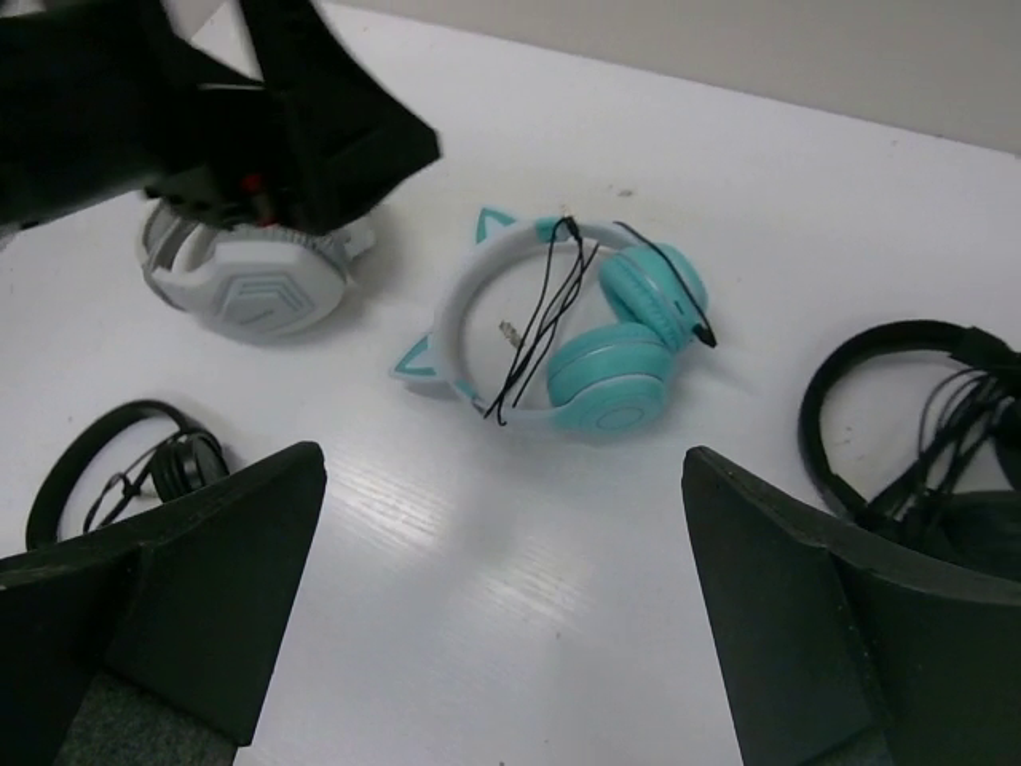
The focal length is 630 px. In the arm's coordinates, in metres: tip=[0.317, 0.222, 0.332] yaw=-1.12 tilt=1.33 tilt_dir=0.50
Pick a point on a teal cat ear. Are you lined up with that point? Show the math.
Teal cat ear: at (495, 219)
Spot straight below the gripper: (594, 606)
Gap right in the image ≈ -0.070 m
Gap up in the image ≈ 0.312 m
Image right, in the arm's axes = (cos(yaw), sin(yaw)) = (cos(-1.12), sin(-1.12)) = (0.436, -0.900)
Image up, in the arm's axes = (-sin(yaw), cos(yaw)) = (0.900, 0.436)
Move = gap right × image right + gap up × image up = -0.070 × (0.436, -0.900) + 0.312 × (0.900, 0.436) = (0.250, 0.199) m
Target = tip + move = (0.317, 0.222) + (0.250, 0.199) = (0.567, 0.421) m
Distance to move = √(0.250² + 0.199²) = 0.320 m
Lined up (within 0.02 m)? 0.320 ≥ 0.02, so no
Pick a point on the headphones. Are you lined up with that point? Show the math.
Headphones: at (252, 283)
Spot straight below the gripper: (594, 606)
Gap right in the image ≈ -0.243 m
Gap up in the image ≈ 0.223 m
Image right, in the arm's axes = (cos(yaw), sin(yaw)) = (cos(-1.12), sin(-1.12)) = (0.436, -0.900)
Image up, in the arm's axes = (-sin(yaw), cos(yaw)) = (0.900, 0.436)
Move = gap right × image right + gap up × image up = -0.243 × (0.436, -0.900) + 0.223 × (0.900, 0.436) = (0.095, 0.316) m
Target = tip + move = (0.317, 0.222) + (0.095, 0.316) = (0.412, 0.538) m
Distance to move = √(0.095² + 0.316²) = 0.330 m
Lined up (within 0.02 m)? 0.330 ≥ 0.02, so no
